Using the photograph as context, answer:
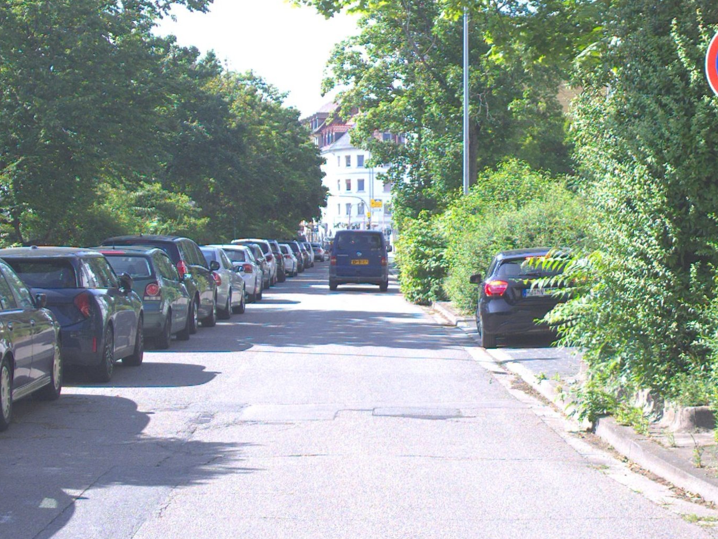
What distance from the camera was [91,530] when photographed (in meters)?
9.63

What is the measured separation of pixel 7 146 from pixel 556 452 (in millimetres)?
18494

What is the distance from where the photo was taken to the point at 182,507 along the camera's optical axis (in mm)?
10508

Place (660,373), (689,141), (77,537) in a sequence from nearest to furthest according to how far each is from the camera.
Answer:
(77,537) → (689,141) → (660,373)

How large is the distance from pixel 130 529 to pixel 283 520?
34.3 inches

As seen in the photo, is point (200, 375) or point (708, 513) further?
point (200, 375)

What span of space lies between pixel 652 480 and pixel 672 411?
2.14m

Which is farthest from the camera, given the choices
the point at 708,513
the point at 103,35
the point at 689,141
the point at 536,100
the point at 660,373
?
the point at 536,100

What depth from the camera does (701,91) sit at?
43.7 feet

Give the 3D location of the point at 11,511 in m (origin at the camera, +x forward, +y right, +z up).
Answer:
(10.25, -1.96, -1.36)

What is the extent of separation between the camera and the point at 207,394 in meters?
18.1

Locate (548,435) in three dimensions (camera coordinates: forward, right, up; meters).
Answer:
(14.70, 1.54, -1.34)

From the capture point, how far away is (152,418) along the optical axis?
15.7 meters

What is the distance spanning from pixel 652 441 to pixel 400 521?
3.52 meters

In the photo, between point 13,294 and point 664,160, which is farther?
point 13,294

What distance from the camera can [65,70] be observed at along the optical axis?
32512mm

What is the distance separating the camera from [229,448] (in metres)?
13.6

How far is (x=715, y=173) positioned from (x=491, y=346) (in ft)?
47.4

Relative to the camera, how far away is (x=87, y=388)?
61.8ft

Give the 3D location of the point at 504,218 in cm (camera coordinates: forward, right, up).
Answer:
(3627, 293, 102)

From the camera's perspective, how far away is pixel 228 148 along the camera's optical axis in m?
58.0

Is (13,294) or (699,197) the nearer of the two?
(699,197)

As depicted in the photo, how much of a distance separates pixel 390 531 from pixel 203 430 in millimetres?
5425
